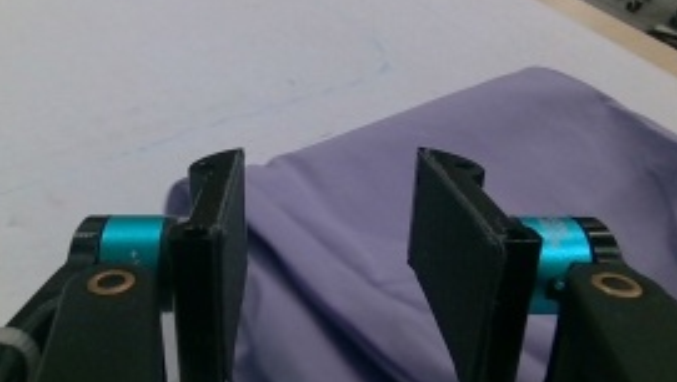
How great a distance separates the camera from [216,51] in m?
0.259

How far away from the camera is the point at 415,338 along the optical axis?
0.515 feet

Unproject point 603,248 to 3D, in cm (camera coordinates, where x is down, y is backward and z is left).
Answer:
(0.8, -8.2, -3.8)

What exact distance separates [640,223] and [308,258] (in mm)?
146

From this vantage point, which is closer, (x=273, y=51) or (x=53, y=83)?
(x=53, y=83)

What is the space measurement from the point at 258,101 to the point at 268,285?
0.340 feet

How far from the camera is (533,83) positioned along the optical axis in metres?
0.276

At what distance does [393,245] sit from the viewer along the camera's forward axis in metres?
0.188

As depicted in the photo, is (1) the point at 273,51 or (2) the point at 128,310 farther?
(1) the point at 273,51

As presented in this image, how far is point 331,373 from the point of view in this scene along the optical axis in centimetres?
14.7

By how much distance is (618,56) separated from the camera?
1.270 ft

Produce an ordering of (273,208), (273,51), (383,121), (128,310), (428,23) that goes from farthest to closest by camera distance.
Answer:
(428,23) > (273,51) > (383,121) > (273,208) > (128,310)

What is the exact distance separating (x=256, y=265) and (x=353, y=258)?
32 millimetres

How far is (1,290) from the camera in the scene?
0.141 meters

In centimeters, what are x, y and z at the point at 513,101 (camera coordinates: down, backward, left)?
(-4.2, -26.2, -8.0)

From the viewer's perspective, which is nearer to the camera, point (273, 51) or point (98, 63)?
point (98, 63)

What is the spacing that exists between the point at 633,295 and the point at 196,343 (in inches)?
2.31

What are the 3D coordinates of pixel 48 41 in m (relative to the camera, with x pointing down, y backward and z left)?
(-0.067, -0.229, 0.129)

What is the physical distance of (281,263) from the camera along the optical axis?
0.169 metres

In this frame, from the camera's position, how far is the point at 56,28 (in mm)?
238

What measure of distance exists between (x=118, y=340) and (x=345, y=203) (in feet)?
0.462

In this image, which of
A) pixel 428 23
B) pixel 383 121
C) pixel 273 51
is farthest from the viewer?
pixel 428 23
